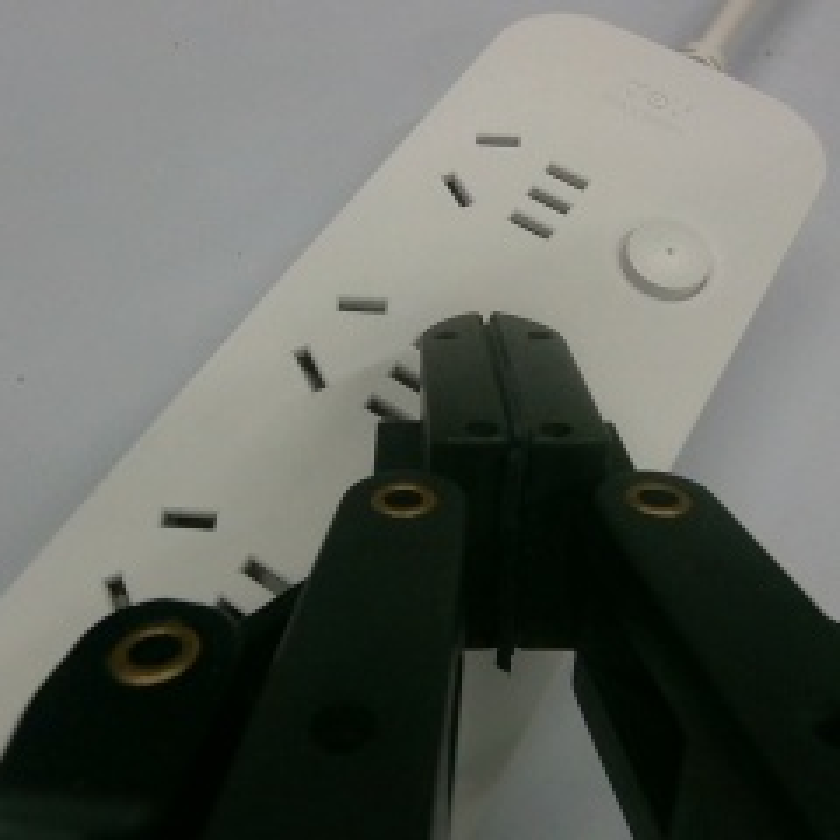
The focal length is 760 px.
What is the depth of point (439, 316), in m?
0.121
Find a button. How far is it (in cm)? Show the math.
Location: (666, 253)
Edge pixels: (624, 260), (712, 260)
Apparent size = 712 - 624 = 88 px
Physical size ≈ 1.5 cm
Depth = focal length × physical size / apparent size = 760 × 1.5 / 88 = 13.0 cm
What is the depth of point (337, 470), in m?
0.109
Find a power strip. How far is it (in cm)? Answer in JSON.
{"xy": [586, 201], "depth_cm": 13.2}
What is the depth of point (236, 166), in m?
0.171
